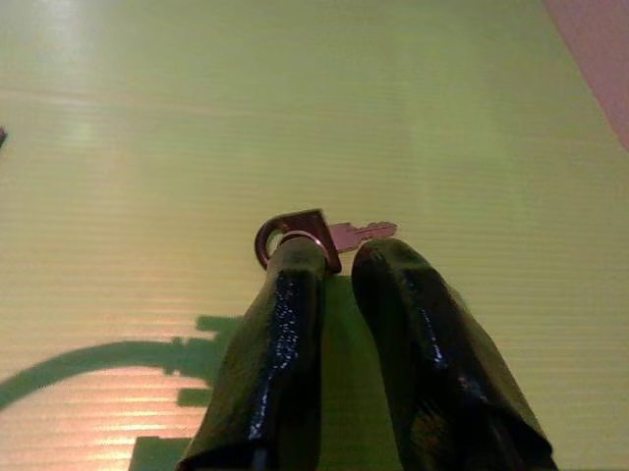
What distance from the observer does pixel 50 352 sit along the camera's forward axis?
99 mm

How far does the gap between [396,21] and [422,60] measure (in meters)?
0.03

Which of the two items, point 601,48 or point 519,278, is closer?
point 519,278

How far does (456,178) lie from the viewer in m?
0.14

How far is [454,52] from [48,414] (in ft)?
0.65

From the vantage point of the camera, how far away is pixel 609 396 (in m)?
0.11

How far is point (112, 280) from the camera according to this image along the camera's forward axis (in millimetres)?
109

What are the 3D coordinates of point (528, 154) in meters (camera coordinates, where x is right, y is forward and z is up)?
(0.084, 0.157, 0.032)

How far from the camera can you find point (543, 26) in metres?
0.20

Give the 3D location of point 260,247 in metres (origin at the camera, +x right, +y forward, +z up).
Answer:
(-0.016, 0.114, -0.004)

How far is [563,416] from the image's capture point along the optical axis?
10.9 centimetres

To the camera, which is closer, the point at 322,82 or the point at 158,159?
the point at 158,159

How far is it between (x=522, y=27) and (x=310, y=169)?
0.492 ft

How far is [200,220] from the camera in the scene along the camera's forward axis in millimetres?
120

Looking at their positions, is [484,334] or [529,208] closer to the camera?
[484,334]

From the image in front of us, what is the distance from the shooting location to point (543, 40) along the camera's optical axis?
7.77 inches

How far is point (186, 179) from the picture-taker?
0.412ft

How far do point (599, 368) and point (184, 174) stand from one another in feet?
0.46

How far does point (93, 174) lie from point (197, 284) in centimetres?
5.0

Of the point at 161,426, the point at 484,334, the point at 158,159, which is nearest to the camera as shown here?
the point at 484,334

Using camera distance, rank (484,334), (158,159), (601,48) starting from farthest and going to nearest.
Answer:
(601,48), (158,159), (484,334)

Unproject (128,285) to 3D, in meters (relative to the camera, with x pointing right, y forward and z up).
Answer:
(-0.052, 0.109, -0.014)

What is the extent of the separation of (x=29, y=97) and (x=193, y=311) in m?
0.10
